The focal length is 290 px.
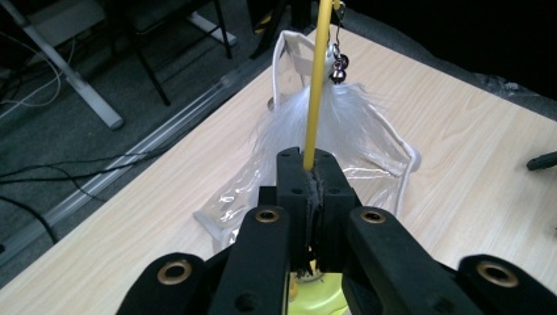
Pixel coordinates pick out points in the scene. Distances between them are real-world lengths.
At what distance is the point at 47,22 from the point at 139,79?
424mm

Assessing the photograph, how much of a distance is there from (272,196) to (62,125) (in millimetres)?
1697

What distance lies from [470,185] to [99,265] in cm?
55.1

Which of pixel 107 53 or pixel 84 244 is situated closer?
pixel 84 244

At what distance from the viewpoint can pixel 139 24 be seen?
109.2 centimetres

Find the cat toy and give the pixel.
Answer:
(319,79)

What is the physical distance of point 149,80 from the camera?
1.52m

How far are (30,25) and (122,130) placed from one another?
0.55 m

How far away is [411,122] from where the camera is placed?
485 millimetres

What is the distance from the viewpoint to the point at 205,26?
168.5 centimetres

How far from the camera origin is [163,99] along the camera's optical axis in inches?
54.19

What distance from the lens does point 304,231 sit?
0.282 feet

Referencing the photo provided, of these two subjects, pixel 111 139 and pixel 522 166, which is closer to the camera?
pixel 522 166

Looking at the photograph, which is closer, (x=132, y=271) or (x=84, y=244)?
(x=132, y=271)

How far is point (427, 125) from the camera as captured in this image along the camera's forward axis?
0.48 m

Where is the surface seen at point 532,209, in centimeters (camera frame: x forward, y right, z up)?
(39.6, 35.5, -7.2)

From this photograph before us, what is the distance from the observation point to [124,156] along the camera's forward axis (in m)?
1.28

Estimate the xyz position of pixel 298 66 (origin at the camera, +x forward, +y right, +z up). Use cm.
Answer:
(34.3, 2.4, 11.0)
